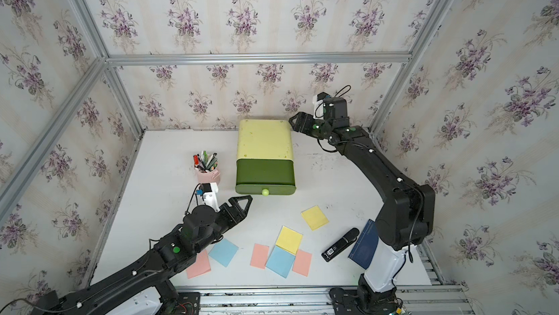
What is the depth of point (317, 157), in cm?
113.1
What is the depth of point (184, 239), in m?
0.588
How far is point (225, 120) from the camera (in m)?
1.232
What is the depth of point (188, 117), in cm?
122.1
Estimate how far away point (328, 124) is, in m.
0.735
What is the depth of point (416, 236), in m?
0.510
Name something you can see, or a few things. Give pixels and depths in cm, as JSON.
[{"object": "pens in cup", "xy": [203, 162], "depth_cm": 98.2}]
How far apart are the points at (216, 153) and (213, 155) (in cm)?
1.3
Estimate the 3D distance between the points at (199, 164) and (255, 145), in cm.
24.9
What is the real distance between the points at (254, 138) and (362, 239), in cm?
52.7
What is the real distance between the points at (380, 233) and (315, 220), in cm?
40.3
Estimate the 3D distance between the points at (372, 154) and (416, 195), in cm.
12.4
